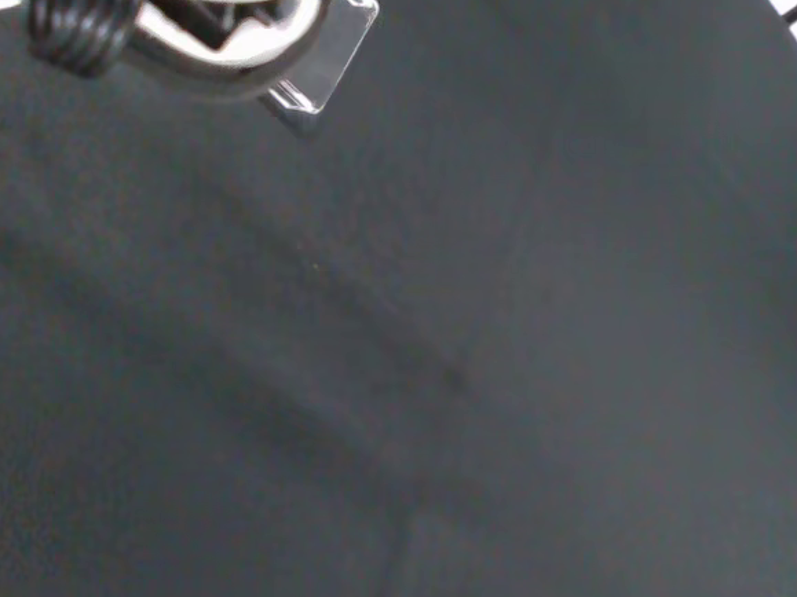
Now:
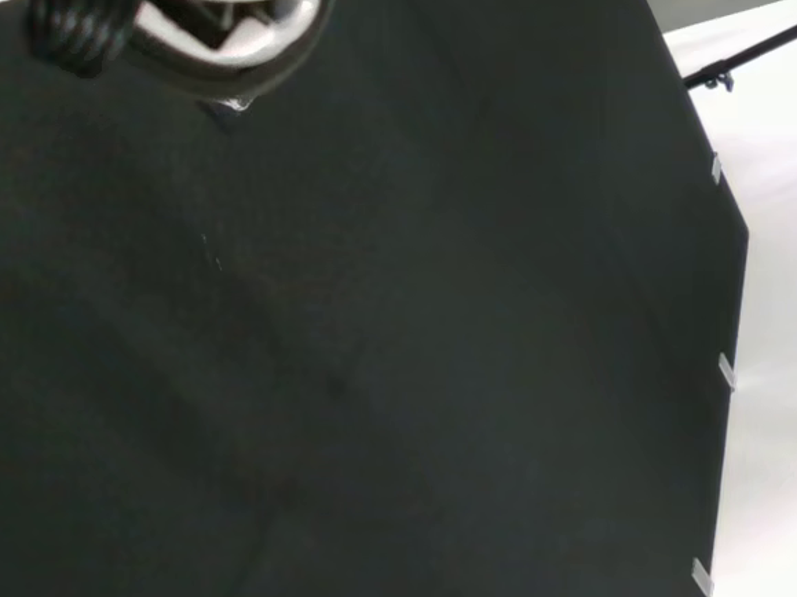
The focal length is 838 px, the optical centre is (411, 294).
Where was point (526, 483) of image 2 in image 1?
[676, 458]
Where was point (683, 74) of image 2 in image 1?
[781, 11]
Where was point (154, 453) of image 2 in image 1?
[279, 464]
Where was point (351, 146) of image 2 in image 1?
[433, 133]
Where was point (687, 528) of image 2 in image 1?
out of view
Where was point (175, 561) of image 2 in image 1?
[316, 572]
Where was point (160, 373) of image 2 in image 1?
[273, 384]
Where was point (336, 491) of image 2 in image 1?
[471, 486]
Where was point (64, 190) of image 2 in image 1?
[153, 216]
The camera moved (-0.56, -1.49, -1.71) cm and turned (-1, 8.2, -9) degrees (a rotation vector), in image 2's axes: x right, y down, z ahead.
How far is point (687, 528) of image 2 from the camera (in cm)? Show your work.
In image 1: out of view, so can't triangulate
Depth ≈ 78.1 cm
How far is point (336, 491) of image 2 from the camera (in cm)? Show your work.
In image 1: (471, 486)
Lens distortion: small
Corrected for the turn = (471, 486) rotated by (1, -8.2, 9) degrees = (322, 469)
Disparity in y = 469 - 491 = -22 px
Pixels from centre = 469 - 294 = 175 px
Depth = (focal length * move down - pixels from centre * move ahead) / disparity = (838 * (-1.49) - 175 * (-1.71)) / (-22) = (-1248.62 - (-299.25)) / (-22) = -949.37 / (-22) = 43.2 cm
